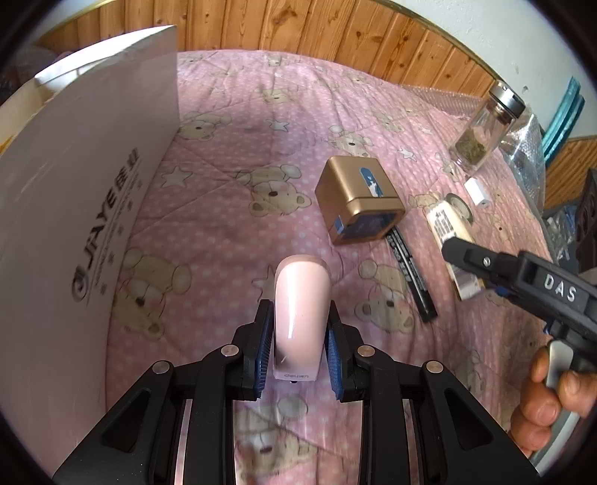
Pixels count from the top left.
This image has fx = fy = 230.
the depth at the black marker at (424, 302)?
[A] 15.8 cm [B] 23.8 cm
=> A
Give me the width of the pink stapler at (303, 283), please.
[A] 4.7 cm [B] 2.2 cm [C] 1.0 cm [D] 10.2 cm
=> B
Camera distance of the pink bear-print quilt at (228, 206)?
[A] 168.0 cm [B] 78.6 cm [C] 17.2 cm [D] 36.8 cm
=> C
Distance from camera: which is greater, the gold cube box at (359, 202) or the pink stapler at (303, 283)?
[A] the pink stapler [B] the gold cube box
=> B
